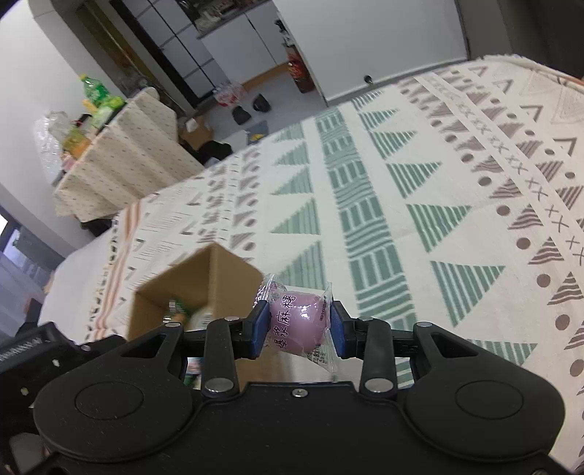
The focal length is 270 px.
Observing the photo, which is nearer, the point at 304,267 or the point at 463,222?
the point at 463,222

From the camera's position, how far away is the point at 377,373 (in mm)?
61

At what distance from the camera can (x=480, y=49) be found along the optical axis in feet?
2.937

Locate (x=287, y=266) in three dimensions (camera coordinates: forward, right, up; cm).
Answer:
(32.8, -1.5, -3.1)

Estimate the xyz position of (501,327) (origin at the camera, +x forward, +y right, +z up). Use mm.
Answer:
(176, 170, -74)

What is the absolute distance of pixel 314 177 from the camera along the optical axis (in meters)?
0.408

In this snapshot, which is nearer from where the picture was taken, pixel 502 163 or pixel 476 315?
pixel 476 315

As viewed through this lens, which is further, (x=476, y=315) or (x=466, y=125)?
(x=466, y=125)

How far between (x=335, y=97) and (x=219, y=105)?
4.982ft

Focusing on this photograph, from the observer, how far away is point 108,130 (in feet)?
2.049

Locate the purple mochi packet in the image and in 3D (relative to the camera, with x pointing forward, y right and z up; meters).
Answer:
(298,325), at (0.120, -0.001, -0.039)

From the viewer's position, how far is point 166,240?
20.54 inches

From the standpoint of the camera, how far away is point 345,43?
42.66 inches

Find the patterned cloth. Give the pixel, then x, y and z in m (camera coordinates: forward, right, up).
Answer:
[420,175], at (0.313, 0.151, 0.081)

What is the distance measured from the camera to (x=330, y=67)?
1195 millimetres

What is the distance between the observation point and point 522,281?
0.607ft

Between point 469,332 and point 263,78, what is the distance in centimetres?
262.2

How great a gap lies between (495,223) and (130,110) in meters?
0.954

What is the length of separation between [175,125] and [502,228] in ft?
3.307
